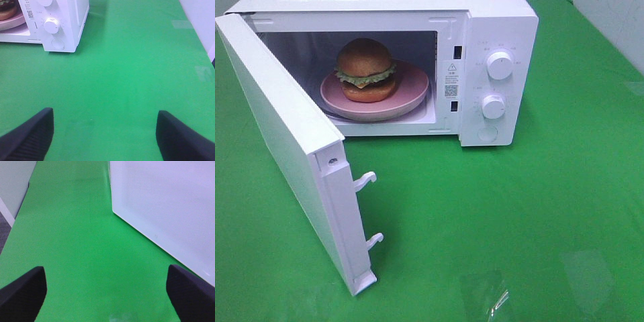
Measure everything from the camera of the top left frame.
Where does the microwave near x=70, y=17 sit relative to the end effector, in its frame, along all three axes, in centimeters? left 8.4; up 4.7; forward 36.6
